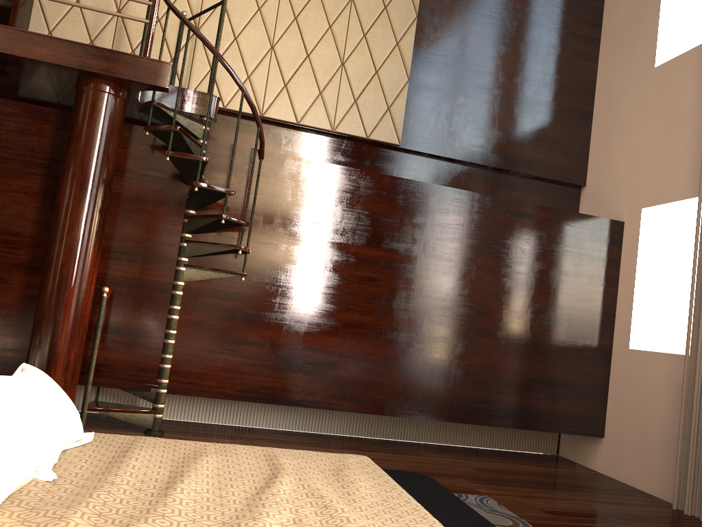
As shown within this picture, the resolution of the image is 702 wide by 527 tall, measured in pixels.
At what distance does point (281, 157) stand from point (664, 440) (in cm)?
340

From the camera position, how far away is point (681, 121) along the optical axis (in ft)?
15.2

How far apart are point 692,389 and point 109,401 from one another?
4147 millimetres

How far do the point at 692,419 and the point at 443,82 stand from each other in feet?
10.9

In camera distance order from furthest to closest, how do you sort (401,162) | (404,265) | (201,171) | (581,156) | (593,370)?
(581,156)
(401,162)
(593,370)
(404,265)
(201,171)

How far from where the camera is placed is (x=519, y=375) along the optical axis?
477 centimetres

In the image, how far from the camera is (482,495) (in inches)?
143

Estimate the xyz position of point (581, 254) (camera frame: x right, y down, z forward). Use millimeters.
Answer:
(1881, -76, 4972)

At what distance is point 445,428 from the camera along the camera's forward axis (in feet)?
17.1

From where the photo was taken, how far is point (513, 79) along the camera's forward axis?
5581 mm

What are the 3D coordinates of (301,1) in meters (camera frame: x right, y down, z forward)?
(-0.42, -2.20, 5.10)

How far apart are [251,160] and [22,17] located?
6.51ft

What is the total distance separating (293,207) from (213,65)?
115cm

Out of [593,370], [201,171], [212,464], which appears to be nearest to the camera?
[212,464]

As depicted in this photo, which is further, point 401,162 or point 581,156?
point 581,156

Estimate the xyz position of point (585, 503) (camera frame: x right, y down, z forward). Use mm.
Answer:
(1476, 1510, 3832)

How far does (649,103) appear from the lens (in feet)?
16.5

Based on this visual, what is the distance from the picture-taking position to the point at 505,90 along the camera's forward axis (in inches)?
219

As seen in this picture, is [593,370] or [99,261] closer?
[99,261]

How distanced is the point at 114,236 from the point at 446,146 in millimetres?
2882

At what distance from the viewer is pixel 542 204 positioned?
5.65 meters

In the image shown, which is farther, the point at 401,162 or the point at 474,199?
the point at 401,162

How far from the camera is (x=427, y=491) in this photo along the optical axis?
2.32m
